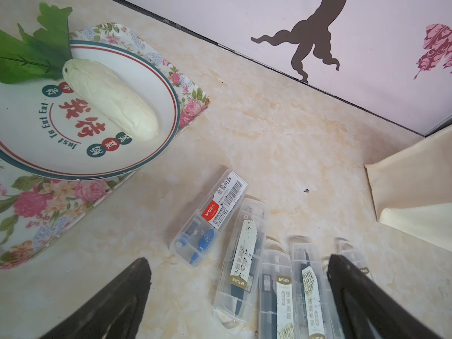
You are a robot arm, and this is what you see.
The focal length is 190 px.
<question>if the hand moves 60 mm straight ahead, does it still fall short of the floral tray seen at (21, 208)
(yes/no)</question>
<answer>yes</answer>
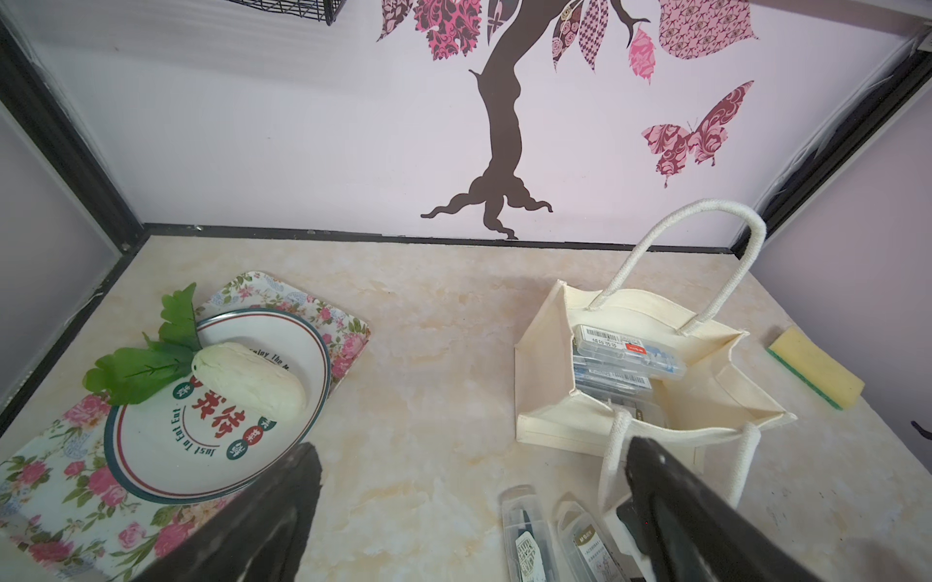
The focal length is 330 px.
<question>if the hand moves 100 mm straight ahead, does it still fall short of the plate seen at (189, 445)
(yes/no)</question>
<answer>yes</answer>
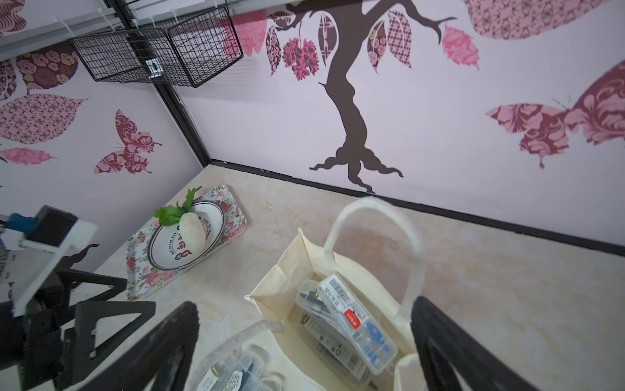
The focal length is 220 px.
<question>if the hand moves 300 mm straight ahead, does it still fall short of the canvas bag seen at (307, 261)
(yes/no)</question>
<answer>no</answer>
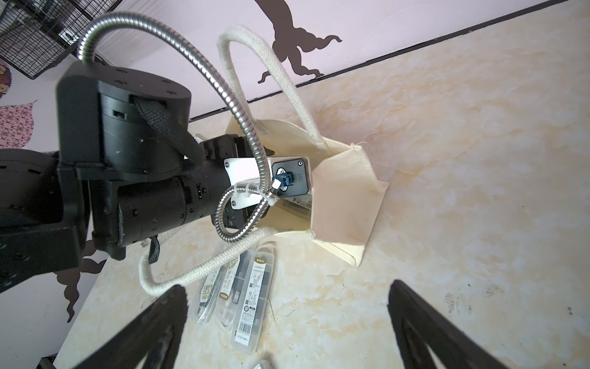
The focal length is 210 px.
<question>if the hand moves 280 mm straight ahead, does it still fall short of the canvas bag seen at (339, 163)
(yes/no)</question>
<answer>no</answer>
